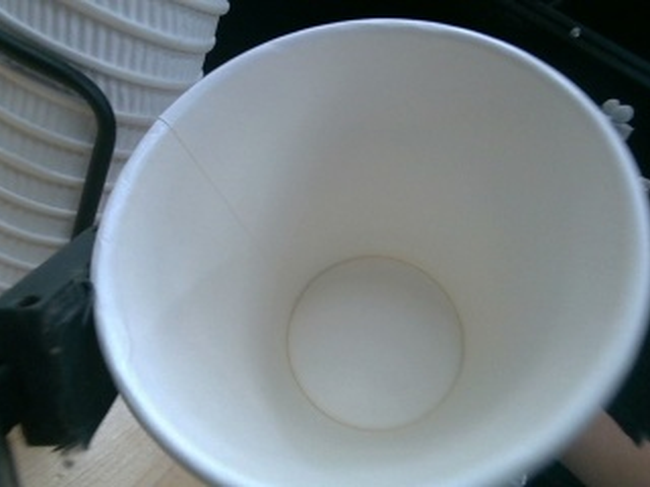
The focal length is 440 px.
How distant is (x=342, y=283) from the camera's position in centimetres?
11.7

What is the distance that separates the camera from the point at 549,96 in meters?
0.078

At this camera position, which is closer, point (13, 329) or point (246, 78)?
point (13, 329)

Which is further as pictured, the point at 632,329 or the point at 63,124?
the point at 63,124

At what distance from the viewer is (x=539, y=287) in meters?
0.084

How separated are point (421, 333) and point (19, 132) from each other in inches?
5.84

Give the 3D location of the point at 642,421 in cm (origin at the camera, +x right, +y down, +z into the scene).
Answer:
(5.1, 2.9, 7.1)

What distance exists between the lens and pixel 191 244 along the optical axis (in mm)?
90

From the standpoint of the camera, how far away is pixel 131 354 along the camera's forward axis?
70 mm

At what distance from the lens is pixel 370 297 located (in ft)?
0.376

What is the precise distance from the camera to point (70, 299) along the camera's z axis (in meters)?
0.069

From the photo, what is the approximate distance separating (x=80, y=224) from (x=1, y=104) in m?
0.047

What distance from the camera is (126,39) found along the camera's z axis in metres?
0.140

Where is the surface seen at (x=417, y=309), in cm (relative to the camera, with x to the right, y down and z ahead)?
(2.3, 1.7, 11.1)

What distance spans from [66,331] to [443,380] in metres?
0.079

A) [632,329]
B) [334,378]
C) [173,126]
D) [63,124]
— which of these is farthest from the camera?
[63,124]

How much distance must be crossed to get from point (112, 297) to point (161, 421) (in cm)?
2.3

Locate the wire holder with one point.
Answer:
(102,118)
